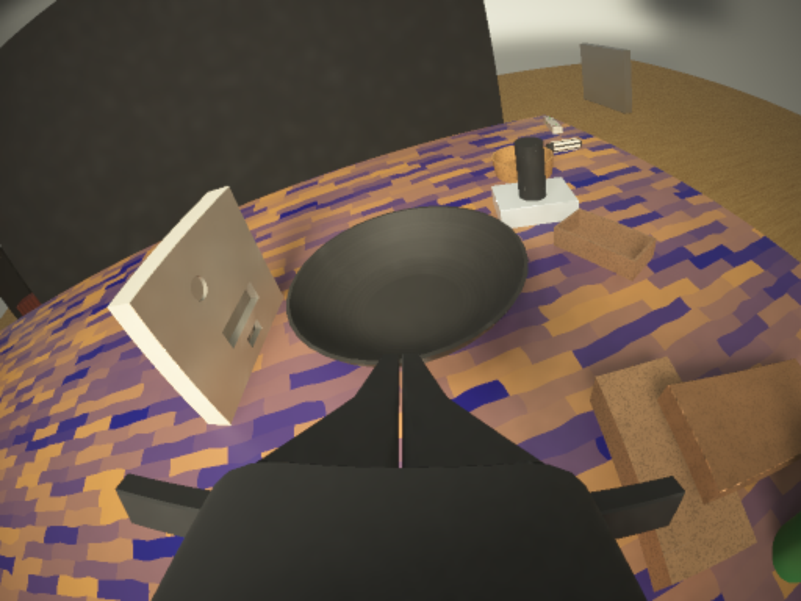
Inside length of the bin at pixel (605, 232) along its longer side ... 77mm
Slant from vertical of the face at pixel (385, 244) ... 45 degrees
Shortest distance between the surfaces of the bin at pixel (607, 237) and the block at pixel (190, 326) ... 260mm
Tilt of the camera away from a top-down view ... 51 degrees
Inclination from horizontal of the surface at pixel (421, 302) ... 0 degrees
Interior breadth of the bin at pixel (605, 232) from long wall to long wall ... 38mm
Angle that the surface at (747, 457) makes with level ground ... 13 degrees
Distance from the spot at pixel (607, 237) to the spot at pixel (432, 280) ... 169mm
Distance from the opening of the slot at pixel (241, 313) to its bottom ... 9mm
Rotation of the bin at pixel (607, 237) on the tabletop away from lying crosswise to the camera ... 54 degrees
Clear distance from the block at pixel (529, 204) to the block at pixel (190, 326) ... 224mm
